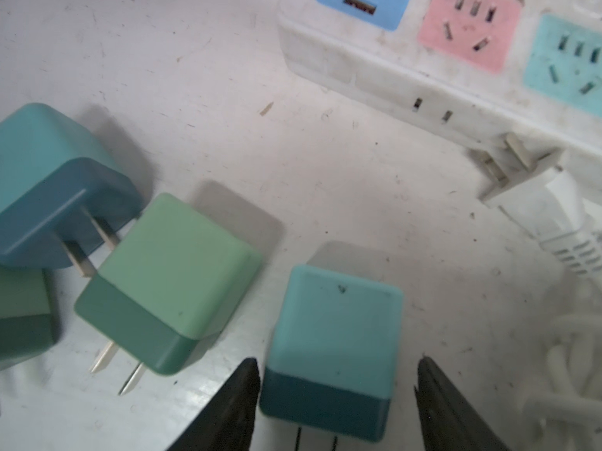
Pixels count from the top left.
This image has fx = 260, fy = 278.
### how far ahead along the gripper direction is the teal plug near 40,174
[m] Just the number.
0.026

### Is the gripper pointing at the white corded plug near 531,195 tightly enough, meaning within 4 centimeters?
no

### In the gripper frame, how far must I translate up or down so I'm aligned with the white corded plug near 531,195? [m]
up: 0.052

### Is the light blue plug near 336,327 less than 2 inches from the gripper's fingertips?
yes

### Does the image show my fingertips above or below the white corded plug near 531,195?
below

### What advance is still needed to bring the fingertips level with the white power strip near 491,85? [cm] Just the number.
4.6

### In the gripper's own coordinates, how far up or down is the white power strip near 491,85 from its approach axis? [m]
up: 0.086

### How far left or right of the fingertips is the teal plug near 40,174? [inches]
left: 4.0

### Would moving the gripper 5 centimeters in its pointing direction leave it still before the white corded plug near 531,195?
no

